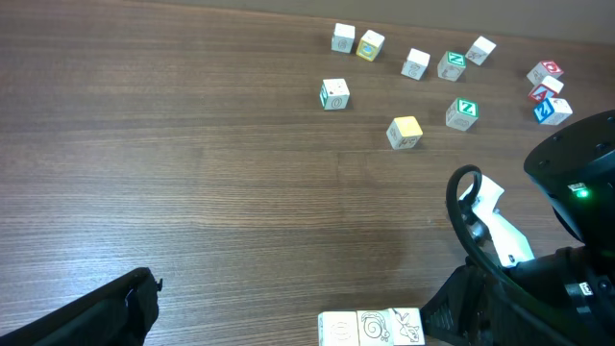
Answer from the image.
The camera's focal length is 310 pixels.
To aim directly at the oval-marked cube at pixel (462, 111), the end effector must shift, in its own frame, down.
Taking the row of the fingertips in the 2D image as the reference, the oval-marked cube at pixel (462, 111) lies above it.
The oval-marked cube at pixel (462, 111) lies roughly 40.8 centimeters from the fingertips.
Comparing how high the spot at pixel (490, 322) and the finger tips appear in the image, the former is lower.
